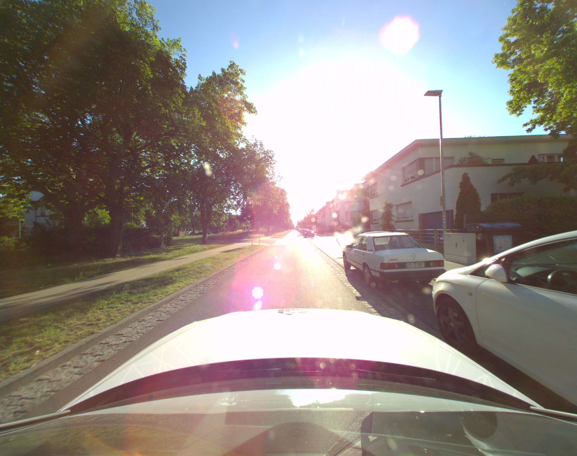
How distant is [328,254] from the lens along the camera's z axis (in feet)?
43.1

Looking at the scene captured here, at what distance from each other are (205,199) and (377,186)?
1846 centimetres

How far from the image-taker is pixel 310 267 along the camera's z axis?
27.9 ft

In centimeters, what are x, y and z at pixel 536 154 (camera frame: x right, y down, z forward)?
(1818, -530, 1608)

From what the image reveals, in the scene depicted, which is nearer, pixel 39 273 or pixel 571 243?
pixel 571 243

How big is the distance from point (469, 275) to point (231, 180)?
17.0 m

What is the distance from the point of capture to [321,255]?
12642 mm

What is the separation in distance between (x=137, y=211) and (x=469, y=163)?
19.5 meters

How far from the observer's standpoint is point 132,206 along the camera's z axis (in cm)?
1014

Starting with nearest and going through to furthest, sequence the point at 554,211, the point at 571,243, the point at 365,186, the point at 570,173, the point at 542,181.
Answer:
the point at 571,243 → the point at 554,211 → the point at 570,173 → the point at 542,181 → the point at 365,186

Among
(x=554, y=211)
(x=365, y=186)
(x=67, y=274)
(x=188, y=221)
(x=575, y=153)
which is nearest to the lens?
(x=67, y=274)

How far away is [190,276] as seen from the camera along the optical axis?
722 centimetres

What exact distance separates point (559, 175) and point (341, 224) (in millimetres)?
29051

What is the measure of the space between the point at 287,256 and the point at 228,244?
10.2m

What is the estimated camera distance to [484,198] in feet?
42.4

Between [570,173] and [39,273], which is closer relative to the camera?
[39,273]

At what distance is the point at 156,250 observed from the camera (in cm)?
1366

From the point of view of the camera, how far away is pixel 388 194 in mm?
21738

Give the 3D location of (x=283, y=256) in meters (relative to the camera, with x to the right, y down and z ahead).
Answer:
(-0.48, 1.66, 12.17)

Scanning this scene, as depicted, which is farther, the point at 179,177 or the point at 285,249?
the point at 285,249

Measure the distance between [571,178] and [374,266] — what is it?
11645 millimetres

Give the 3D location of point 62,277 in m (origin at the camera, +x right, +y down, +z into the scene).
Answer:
(-6.88, 1.51, 6.46)

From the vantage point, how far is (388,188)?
21736mm
